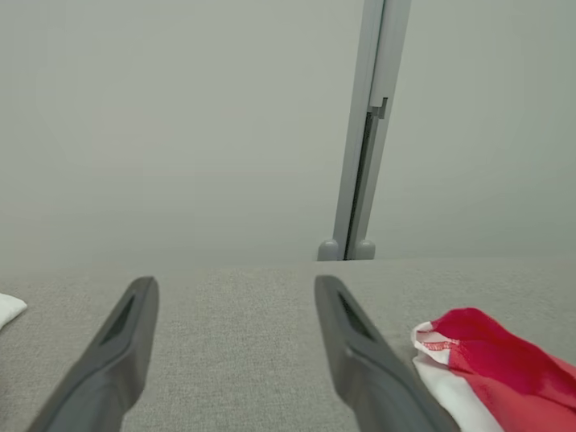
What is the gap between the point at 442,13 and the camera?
67.1cm

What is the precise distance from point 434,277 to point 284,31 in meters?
0.439

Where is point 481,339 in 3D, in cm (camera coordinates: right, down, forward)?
(12.9, 8.3, 27.0)

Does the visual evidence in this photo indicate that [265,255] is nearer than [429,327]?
No

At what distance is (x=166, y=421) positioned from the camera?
0.746 feet

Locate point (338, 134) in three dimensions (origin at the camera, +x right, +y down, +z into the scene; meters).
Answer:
(0.086, -0.140, 0.723)

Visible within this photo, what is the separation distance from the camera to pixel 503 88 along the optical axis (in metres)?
0.735

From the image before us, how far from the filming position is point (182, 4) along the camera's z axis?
0.602 meters

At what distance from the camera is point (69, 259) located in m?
0.717

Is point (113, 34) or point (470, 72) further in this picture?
point (470, 72)

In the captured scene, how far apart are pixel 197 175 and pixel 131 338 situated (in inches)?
25.54

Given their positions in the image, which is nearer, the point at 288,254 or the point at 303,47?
the point at 303,47

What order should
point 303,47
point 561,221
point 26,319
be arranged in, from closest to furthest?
point 26,319 → point 303,47 → point 561,221

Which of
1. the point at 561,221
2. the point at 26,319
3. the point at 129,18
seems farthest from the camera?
the point at 561,221

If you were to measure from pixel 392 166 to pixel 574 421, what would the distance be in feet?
1.922

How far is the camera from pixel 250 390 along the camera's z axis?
0.256 m

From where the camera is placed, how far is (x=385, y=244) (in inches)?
32.56

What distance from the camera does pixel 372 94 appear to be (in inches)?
28.06

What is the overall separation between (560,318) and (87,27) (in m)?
0.693

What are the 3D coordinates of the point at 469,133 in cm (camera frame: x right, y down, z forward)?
(32.1, -14.5, 75.6)

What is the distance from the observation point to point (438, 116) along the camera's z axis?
735 millimetres

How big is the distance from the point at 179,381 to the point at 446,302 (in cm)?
25.3

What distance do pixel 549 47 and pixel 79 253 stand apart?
899mm
